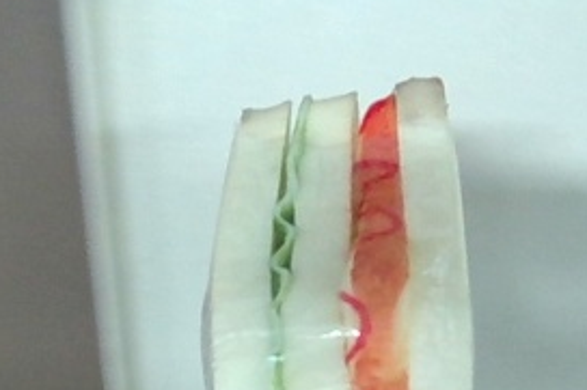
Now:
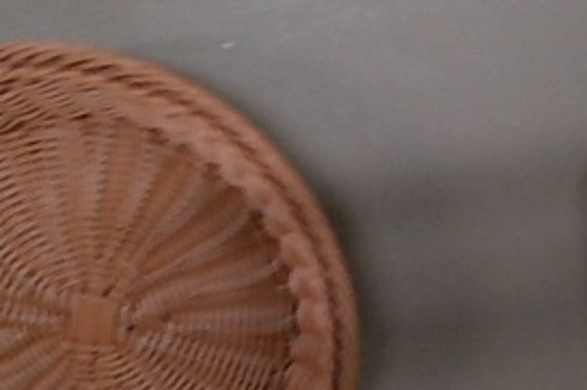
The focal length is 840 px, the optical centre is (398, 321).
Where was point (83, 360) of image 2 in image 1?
out of view
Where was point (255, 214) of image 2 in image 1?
out of view
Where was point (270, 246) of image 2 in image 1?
out of view
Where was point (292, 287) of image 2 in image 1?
out of view
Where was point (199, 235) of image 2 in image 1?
out of view
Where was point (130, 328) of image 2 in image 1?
out of view
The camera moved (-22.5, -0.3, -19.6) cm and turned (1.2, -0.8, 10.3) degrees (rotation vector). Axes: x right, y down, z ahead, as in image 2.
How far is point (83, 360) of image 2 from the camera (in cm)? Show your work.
Match in image 1: out of view, so can't triangulate
Estimated depth ~ 47.6 cm
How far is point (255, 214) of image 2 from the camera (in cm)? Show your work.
Match in image 1: out of view, so can't triangulate
Estimated depth ~ 44.7 cm
